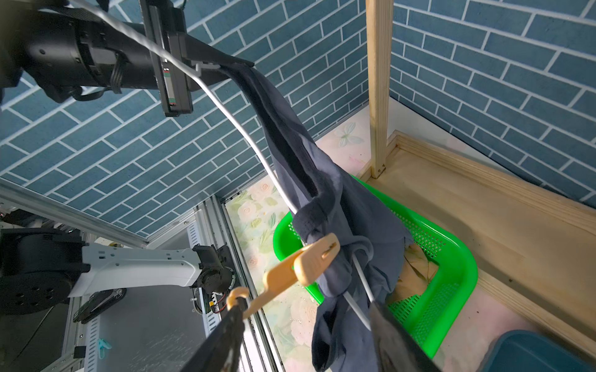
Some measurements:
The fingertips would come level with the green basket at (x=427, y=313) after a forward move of 21.5 cm.
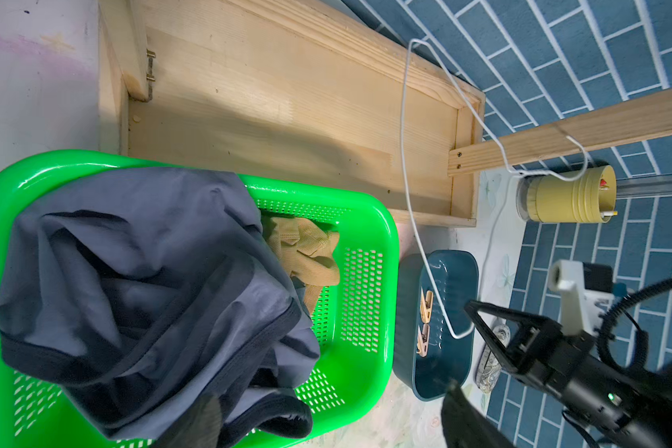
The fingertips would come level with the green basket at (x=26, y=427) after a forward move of 5.9 cm.
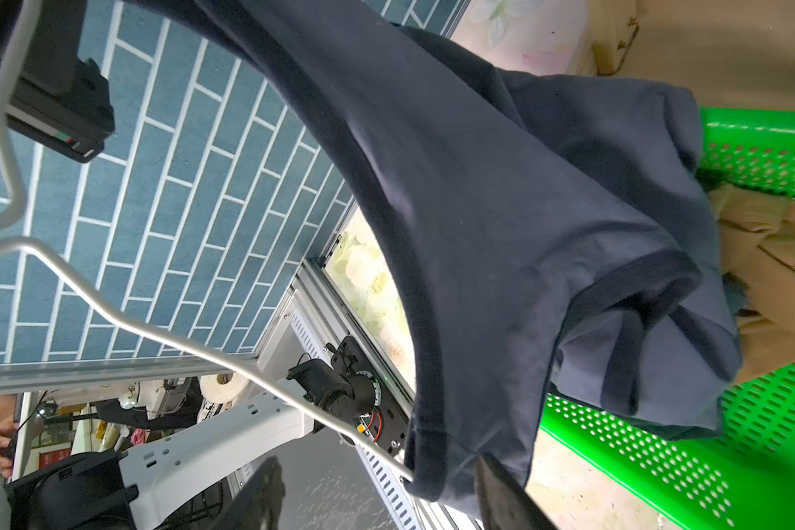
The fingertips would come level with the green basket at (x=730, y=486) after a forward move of 9.7 cm.
